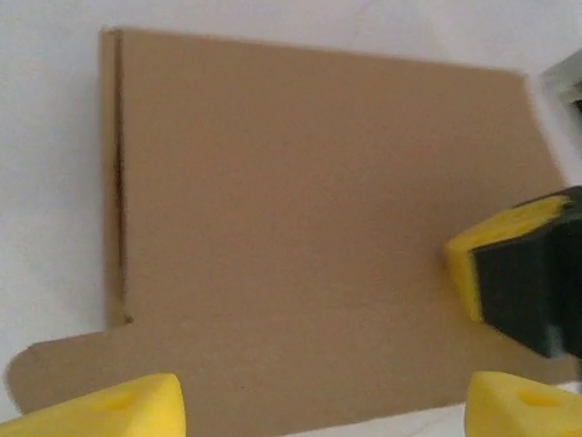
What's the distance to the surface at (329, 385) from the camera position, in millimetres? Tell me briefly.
Close to 232 millimetres.
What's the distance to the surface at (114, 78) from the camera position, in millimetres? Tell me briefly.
Close to 264 millimetres.
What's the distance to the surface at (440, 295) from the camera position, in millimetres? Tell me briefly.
Close to 269 millimetres.
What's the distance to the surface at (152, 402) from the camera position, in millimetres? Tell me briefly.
Close to 81 millimetres.
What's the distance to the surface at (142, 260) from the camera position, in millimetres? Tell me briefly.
Close to 231 millimetres.
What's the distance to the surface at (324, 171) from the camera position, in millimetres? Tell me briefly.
Close to 275 millimetres.
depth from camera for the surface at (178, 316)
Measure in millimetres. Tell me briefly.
About 225 millimetres from the camera.
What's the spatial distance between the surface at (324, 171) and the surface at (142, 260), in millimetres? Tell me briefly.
It's about 100 millimetres.
